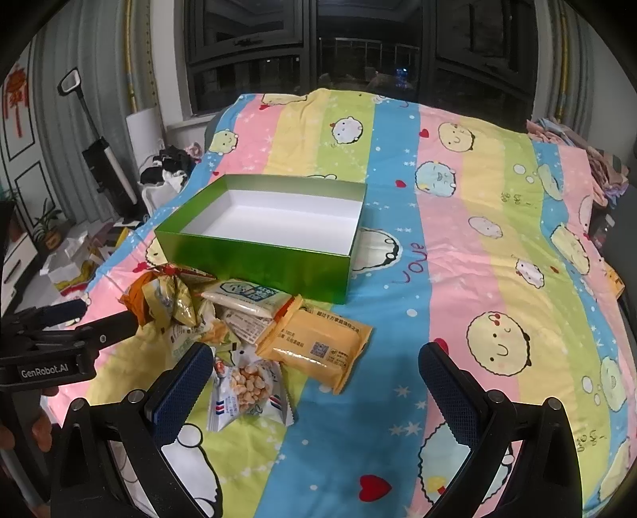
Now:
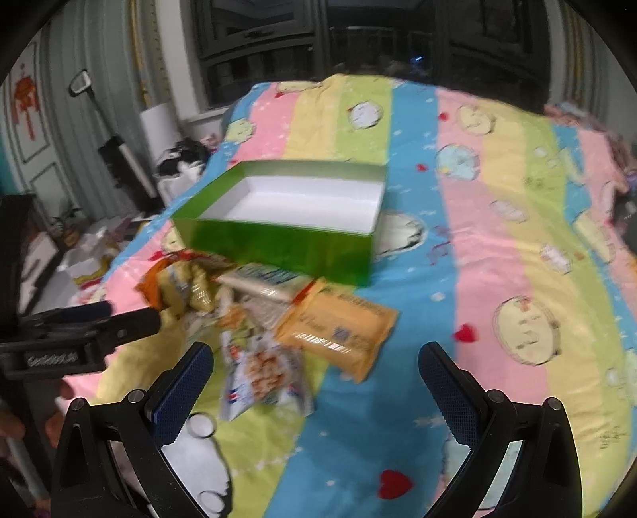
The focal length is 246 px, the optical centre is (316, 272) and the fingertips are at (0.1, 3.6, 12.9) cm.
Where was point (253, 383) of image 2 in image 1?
[238, 396]
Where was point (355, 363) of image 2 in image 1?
[333, 376]
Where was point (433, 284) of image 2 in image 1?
[408, 301]
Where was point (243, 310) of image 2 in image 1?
[225, 325]
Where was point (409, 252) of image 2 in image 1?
[385, 268]
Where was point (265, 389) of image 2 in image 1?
[250, 402]
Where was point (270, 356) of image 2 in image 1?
[254, 371]
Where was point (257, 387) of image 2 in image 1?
[242, 399]
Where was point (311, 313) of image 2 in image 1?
[291, 329]
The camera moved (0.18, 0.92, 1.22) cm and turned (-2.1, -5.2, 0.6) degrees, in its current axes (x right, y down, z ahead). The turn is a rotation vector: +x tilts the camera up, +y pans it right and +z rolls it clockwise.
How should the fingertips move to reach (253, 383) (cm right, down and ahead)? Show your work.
Match in image 1: (238, 396)
Lens distortion: too large to triangulate
Estimated depth ~ 15.8 cm
Right of the camera ~ -4.5 cm
Down from the camera ~ 7.9 cm
Offset = (right, down, depth) - fingertips = (-4.5, 7.9, 15.8) - (0.1, 3.6, 12.9) = (-4.6, 4.3, 2.9) cm
If I closed now, would that point be between the fingertips? no
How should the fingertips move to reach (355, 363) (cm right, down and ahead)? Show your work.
Match in image 1: (333, 376)
Lens distortion: small
With the camera's turn undone = (333, 376) rotated by (2.1, 5.2, -0.6) degrees = (356, 366)
Parallax in y = 366 - 363 = 3 px, too small to triangulate
Estimated depth ~ 18.6 cm
Right of the camera ~ 3.1 cm
Down from the camera ~ 7.3 cm
Offset = (right, down, depth) - fingertips = (3.1, 7.3, 18.6) - (0.1, 3.6, 12.9) = (3.0, 3.7, 5.7) cm
If I closed now, would that point be between the fingertips? no
